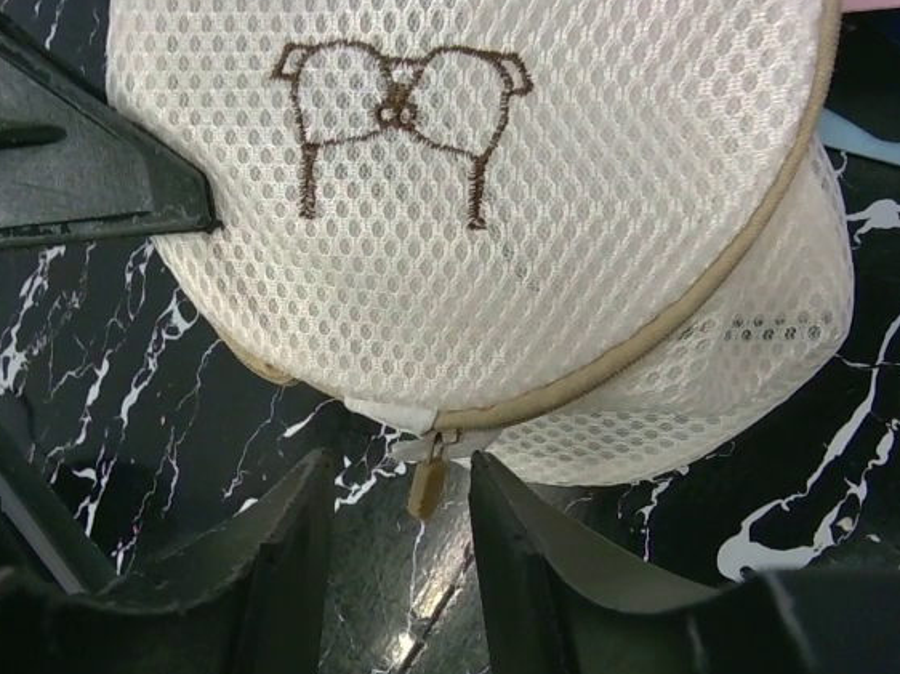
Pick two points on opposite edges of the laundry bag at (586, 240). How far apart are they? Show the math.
True size ~ 16.6 cm
Endpoints: (157, 240), (846, 240)
Apparent size = 846 - 157 = 689 px
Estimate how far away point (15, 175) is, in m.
0.143
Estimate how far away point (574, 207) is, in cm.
13.6
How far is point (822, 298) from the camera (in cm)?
14.8
